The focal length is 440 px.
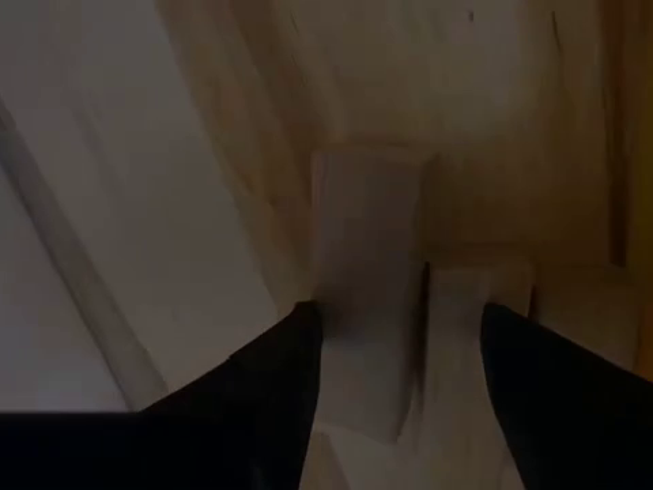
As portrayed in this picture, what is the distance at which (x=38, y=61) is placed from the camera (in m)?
0.106

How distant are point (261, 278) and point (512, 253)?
0.066 metres

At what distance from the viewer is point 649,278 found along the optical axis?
10.6cm

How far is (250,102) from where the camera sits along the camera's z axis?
10.4 cm

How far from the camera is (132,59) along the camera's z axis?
0.339 ft

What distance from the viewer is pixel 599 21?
0.090 meters

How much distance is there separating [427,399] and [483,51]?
0.295 ft

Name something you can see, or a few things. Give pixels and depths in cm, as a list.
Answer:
- wooden block [367,259]: 9.8 cm

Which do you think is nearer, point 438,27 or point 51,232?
point 438,27

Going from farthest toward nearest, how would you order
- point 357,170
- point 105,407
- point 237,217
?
point 105,407
point 237,217
point 357,170

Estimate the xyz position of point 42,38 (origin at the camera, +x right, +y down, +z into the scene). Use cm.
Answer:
(-6.3, -4.6, 10.4)

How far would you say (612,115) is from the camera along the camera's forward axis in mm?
96

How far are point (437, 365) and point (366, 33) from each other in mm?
82

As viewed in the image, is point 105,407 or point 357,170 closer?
point 357,170

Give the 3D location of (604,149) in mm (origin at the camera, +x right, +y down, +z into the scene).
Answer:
(67, -23, 99)

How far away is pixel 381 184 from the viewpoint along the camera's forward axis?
0.306 feet

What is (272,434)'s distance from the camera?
0.065 meters

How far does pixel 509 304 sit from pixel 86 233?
0.360 feet
